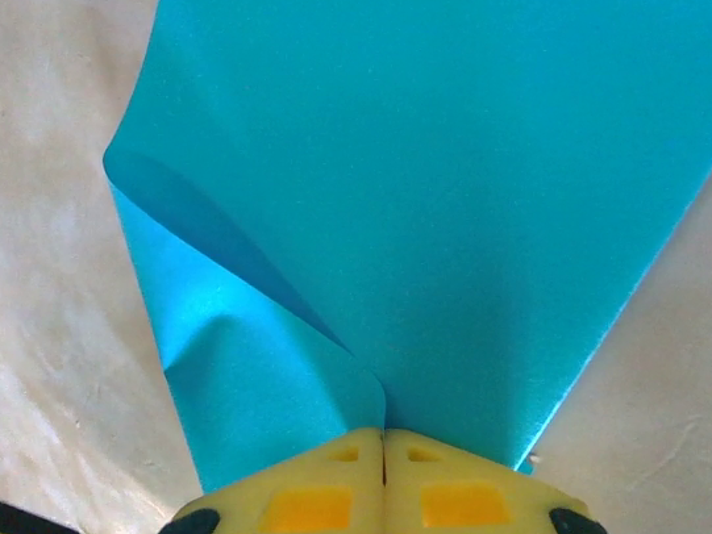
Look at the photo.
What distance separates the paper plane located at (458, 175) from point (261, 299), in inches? About 1.8 inches apart.
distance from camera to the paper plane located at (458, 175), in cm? Around 7.5 centimeters.
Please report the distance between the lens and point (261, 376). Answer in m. Maybe 0.105 meters.
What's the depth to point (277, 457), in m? About 0.107 meters.
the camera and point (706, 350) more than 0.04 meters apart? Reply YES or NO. YES
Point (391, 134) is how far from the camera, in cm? About 7.9 centimeters.
